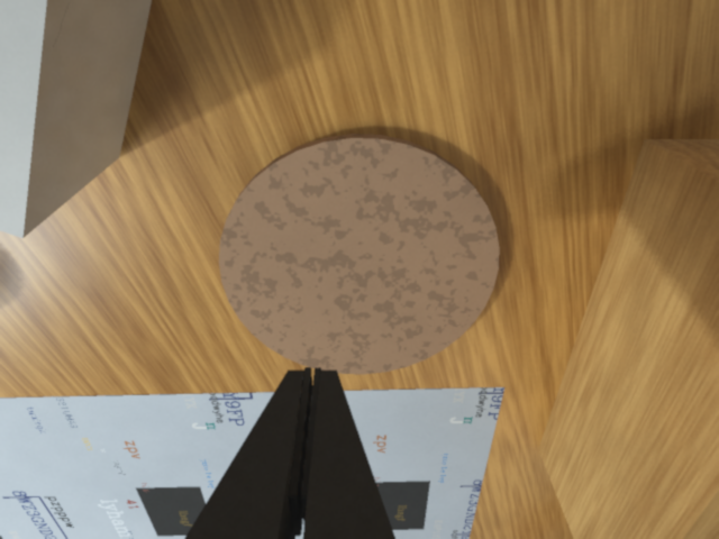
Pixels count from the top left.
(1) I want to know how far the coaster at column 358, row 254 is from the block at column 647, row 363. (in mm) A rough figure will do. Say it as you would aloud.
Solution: ninety-one millimetres
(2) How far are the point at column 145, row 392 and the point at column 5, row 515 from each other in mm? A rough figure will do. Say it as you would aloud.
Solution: one hundred twenty-five millimetres
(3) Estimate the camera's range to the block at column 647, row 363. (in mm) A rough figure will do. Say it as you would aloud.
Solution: one hundred thirty-five millimetres
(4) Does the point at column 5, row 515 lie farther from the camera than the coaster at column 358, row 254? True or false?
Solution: true
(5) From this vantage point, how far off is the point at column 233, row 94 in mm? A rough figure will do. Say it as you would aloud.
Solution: one hundred twenty-six millimetres
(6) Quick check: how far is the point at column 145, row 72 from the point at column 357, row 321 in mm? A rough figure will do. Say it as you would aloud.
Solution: ninety-nine millimetres
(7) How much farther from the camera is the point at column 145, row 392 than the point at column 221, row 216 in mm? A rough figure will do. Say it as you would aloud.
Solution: forty-two millimetres
